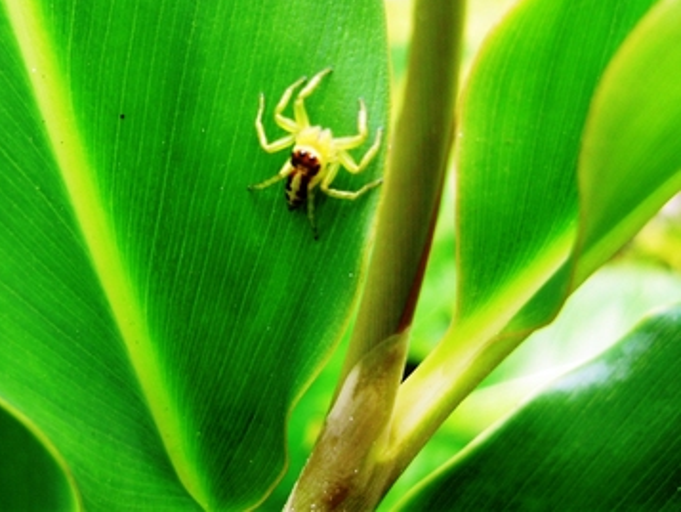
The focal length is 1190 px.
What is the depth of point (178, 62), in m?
0.153
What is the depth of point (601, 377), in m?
0.156
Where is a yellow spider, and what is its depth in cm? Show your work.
Position in the image: (313, 151)
Edges: (287, 90), (336, 197)
Size in the image = √((336 - 287)² + (197 - 90)²) = 118 px
Physical size ≈ 1.6 cm
Depth = focal length × physical size / size in the image = 1190 × 1.6 / 118 = 16.1 cm
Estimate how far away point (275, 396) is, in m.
0.162
